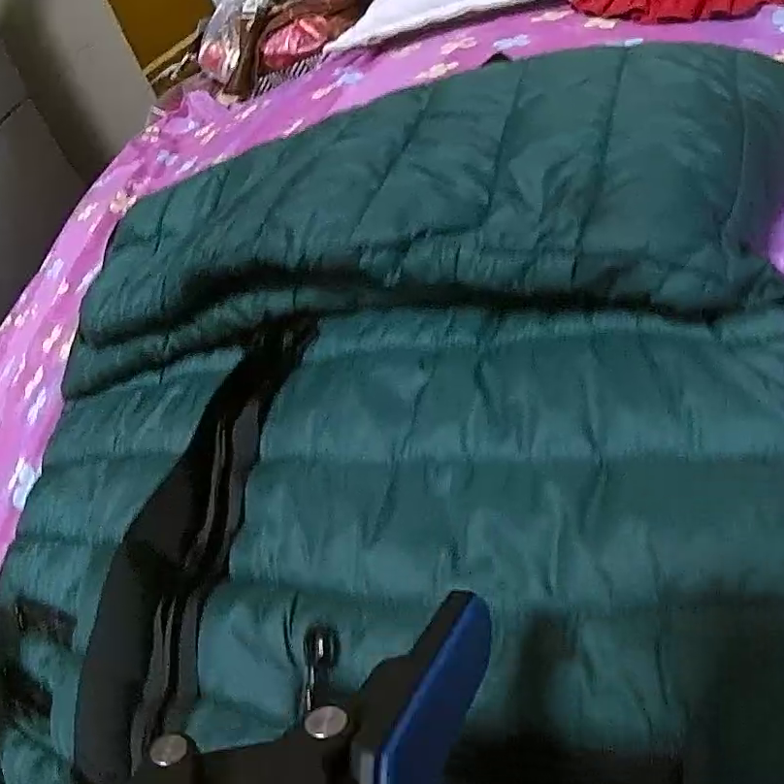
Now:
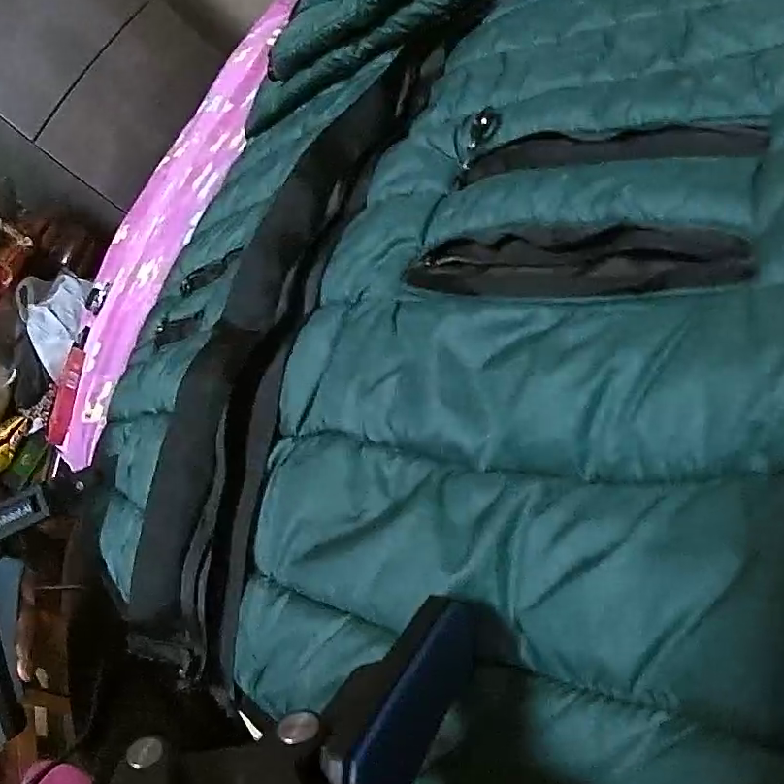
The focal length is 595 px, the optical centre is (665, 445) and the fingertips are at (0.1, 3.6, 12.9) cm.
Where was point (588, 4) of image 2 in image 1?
[430, 394]
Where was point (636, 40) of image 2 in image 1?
[493, 515]
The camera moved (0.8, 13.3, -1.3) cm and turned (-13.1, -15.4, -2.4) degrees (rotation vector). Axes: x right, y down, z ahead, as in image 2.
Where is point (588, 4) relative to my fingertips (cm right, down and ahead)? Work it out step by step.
Same point in image 1: (430, 394)
Lens distortion: too large to triangulate
Depth by eye ≈ 21.0 cm
Right of the camera ≈ -3.4 cm
Down from the camera ≈ -19.7 cm
From the fingertips = (right, down, depth) - fingertips = (-3.4, -19.7, 21.0) - (0.1, 3.6, 12.9) = (-3.5, -23.3, 8.1) cm
Between the fingers? no
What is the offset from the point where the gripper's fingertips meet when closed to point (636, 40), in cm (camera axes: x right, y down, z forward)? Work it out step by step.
Same point in image 1: (493, 515)
Lens distortion: too large to triangulate
Depth by eye ≈ 18.2 cm
Right of the camera ≈ -1.1 cm
Down from the camera ≈ -15.0 cm
From the fingertips = (right, down, depth) - fingertips = (-1.1, -15.0, 18.2) - (0.1, 3.6, 12.9) = (-1.2, -18.6, 5.3) cm
Between the fingers? no
